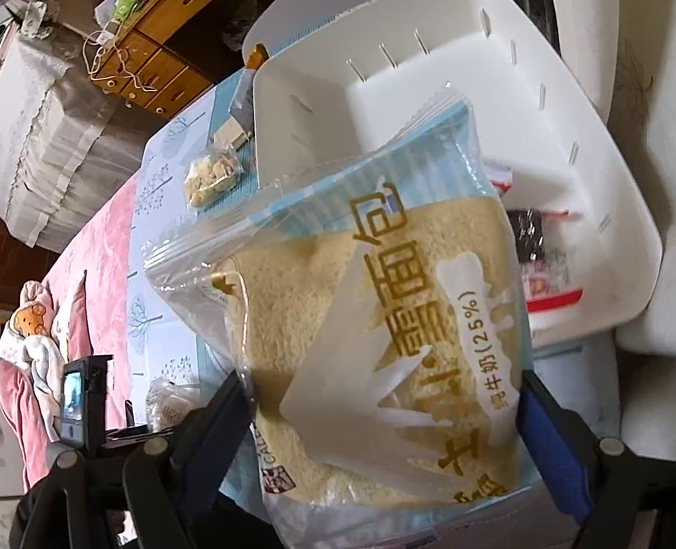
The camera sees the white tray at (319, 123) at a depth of 359 millimeters.
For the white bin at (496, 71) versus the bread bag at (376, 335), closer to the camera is the bread bag.
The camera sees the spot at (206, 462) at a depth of 78 millimeters.
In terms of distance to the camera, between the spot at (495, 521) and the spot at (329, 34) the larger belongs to the spot at (329, 34).
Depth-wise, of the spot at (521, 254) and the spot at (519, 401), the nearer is the spot at (519, 401).
